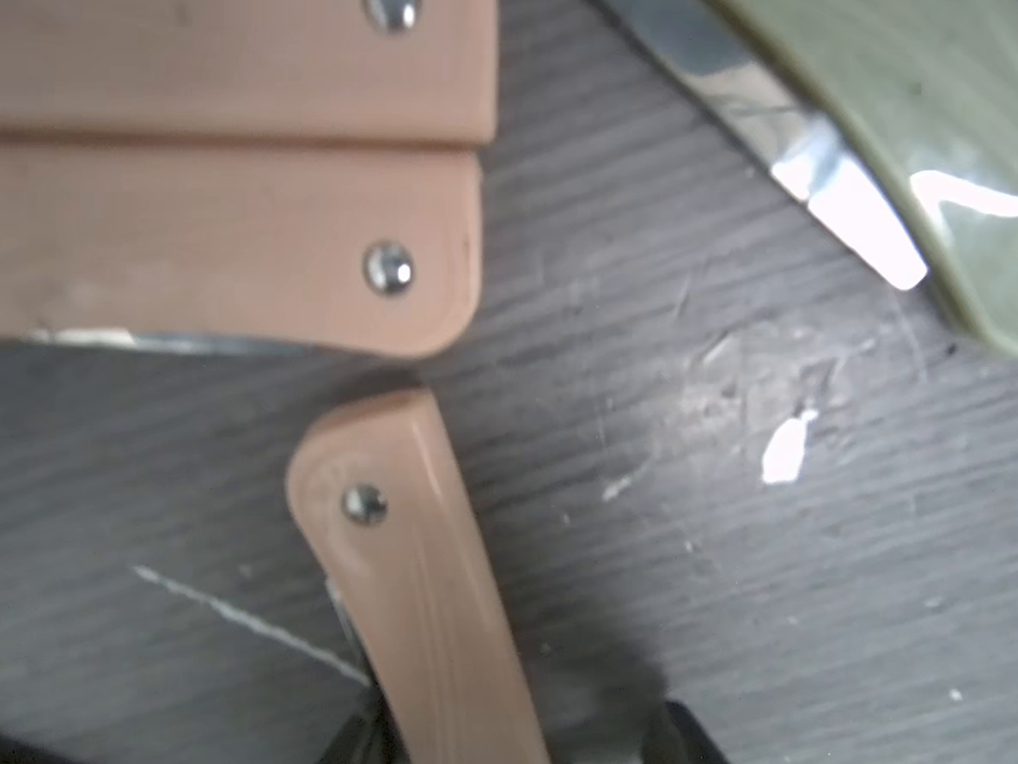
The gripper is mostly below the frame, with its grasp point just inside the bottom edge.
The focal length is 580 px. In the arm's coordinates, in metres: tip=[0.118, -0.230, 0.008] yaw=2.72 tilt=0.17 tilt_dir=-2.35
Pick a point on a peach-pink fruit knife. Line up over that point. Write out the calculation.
Peach-pink fruit knife: at (430, 630)
Spot straight below the gripper: (511, 738)
Gap right in the picture ≈ -0.011 m
Gap up in the picture ≈ 0.026 m
Picture right, in the arm's axes = (cos(yaw), sin(yaw)) = (cos(2.72), sin(2.72)) = (-0.912, 0.409)
Picture up, in the arm's axes = (-sin(yaw), cos(yaw)) = (-0.409, -0.912)
Move = gap right × picture right + gap up × picture up = -0.011 × (-0.912, 0.409) + 0.026 × (-0.409, -0.912) = (-0.001, -0.028) m
Target = tip + move = (0.118, -0.230) + (-0.001, -0.028) = (0.117, -0.258) m
Length of the move = √((-0.001)² + (-0.028)²) = 0.028 m
Lined up already (within 0.02 m)? 0.028 ≥ 0.02, so no
